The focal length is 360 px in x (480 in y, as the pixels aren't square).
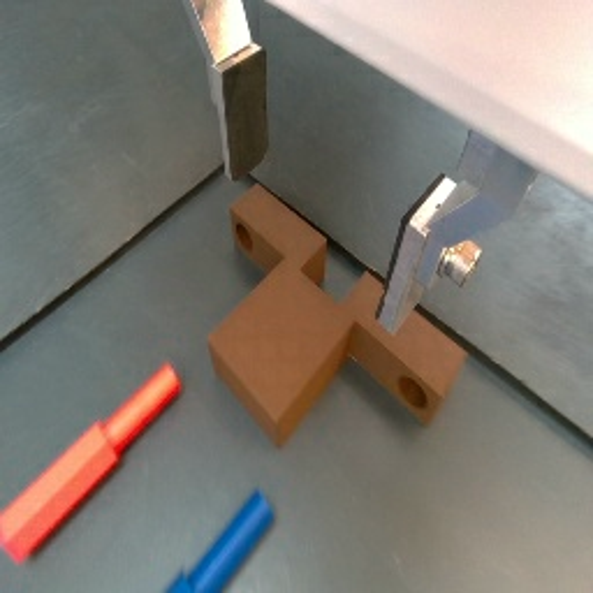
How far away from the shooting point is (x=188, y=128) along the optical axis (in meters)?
0.325

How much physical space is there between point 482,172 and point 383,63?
0.042 meters

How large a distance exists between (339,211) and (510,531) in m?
0.193

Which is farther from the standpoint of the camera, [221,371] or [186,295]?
[186,295]

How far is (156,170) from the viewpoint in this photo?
308 millimetres

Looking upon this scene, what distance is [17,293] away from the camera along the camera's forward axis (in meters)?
0.253

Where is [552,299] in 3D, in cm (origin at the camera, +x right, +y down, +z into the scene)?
(16.1, 0.0, 22.0)

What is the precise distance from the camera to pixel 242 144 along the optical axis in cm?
16.5

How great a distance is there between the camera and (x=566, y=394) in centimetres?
21.6

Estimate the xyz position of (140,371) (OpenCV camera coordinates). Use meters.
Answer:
(-0.100, 0.037, 0.243)

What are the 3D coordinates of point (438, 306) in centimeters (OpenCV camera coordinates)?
(10.4, 0.4, 25.1)

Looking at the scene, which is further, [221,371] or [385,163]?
[385,163]

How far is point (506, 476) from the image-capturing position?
208 mm

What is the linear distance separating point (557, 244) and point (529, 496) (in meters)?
0.114

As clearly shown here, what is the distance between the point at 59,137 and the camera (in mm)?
267

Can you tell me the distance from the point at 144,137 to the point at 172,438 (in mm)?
191

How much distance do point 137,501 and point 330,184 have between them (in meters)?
0.216

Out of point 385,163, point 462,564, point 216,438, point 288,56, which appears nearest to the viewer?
point 462,564

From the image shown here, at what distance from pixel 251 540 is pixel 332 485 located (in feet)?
0.171

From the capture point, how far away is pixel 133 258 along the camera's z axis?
0.295 meters

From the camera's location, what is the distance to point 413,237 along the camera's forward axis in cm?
11.0

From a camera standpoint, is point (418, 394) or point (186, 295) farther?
point (186, 295)

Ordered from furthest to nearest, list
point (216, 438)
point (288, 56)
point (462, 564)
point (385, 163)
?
point (288, 56) > point (385, 163) > point (216, 438) > point (462, 564)
